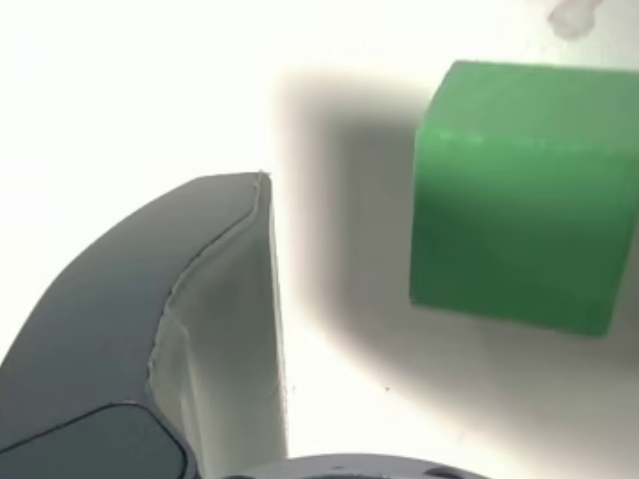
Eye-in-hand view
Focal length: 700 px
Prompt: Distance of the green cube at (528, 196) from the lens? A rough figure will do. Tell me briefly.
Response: Around 13 cm.

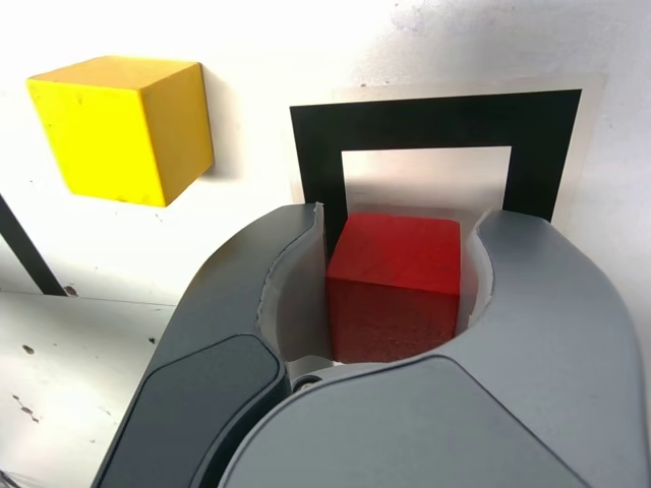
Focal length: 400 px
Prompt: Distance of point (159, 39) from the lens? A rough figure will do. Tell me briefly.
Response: Around 14 cm.

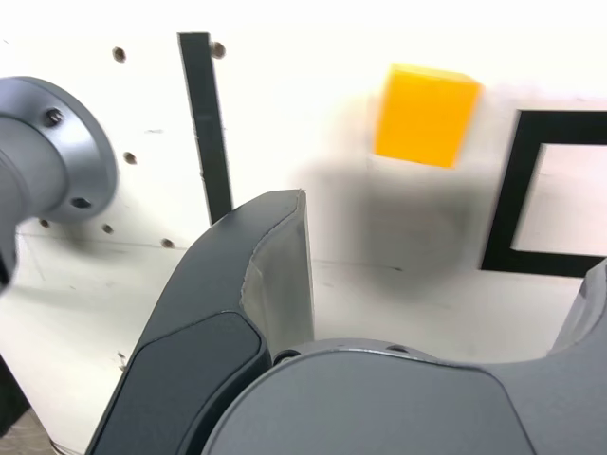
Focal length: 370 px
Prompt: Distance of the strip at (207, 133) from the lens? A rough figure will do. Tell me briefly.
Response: Around 24 cm.

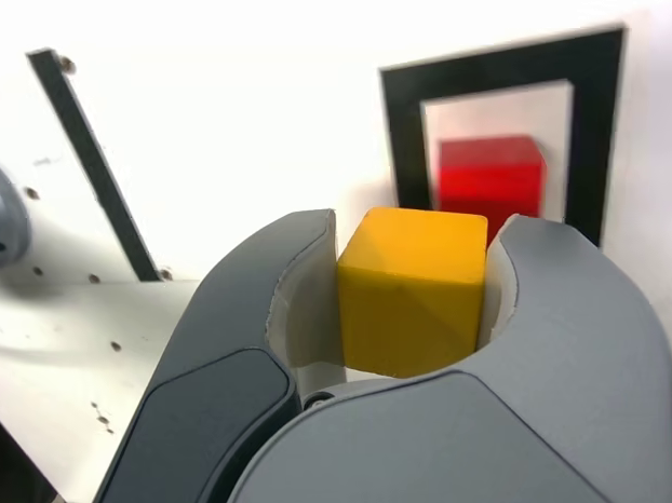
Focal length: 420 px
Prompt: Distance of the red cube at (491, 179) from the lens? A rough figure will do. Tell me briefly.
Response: Around 16 cm.

